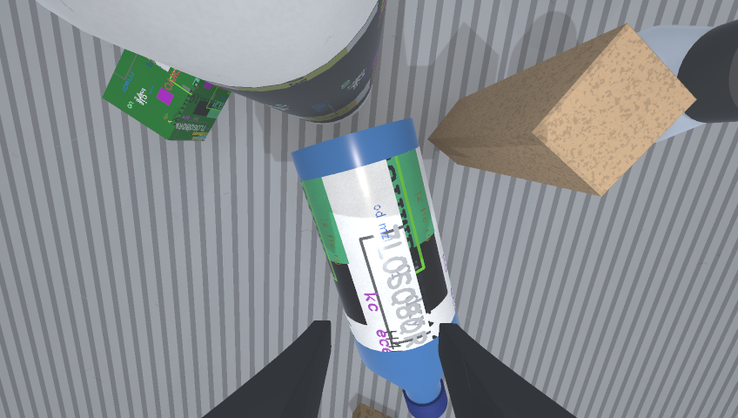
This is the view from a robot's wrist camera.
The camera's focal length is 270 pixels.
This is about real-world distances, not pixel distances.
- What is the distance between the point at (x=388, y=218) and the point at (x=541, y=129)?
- approximately 0.072 m
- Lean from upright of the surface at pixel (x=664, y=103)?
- approximately 90°
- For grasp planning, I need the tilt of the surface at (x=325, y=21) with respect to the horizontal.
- approximately 90°
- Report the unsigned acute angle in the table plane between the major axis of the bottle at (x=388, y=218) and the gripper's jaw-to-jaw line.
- approximately 74°
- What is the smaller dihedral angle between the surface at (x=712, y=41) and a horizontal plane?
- approximately 90°
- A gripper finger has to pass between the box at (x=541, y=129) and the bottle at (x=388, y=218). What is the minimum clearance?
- approximately 0.014 m
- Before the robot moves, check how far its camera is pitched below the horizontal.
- approximately 76°
